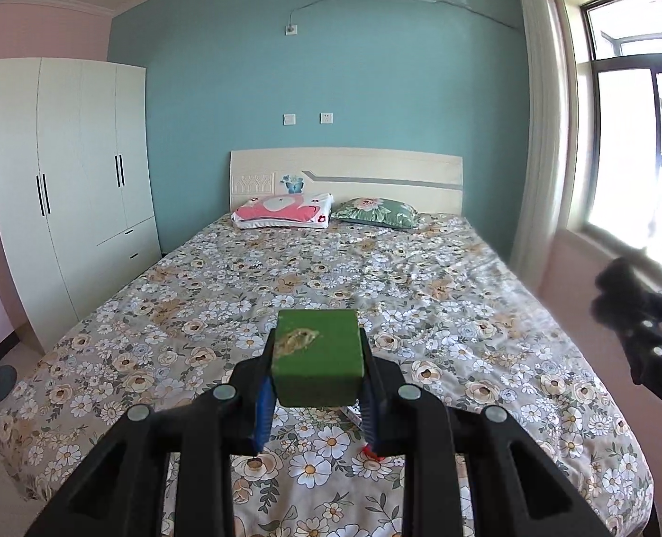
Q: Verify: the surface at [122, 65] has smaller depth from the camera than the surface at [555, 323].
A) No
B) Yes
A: A
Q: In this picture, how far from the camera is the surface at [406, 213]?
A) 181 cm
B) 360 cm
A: A
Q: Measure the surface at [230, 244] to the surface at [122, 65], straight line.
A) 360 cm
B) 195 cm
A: B
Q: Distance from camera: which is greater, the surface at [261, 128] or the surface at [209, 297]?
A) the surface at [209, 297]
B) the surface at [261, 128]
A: B
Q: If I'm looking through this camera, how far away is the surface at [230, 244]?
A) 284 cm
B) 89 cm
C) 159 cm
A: C
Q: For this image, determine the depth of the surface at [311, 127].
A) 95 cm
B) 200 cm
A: B
